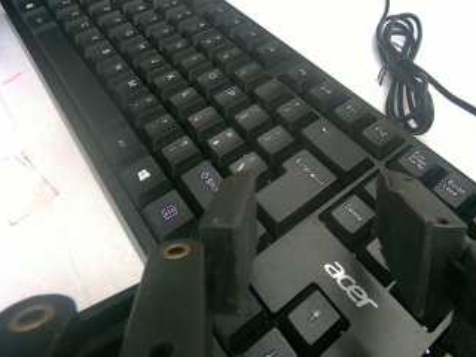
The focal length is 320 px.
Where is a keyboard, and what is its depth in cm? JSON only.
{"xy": [195, 101], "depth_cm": 16.7}
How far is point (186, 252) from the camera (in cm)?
7.0
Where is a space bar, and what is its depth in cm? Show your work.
Pixel: (101, 115)
Edge pixels: (64, 88), (89, 71)
Size in pixels = √((89 − 64)² + (88 − 71)²) = 30 px
Physical size ≈ 1.6 cm
Depth = focal length × physical size / size in pixels = 320 × 1.6 / 30 = 17.1 cm
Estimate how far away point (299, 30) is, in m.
0.244
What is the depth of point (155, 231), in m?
0.129
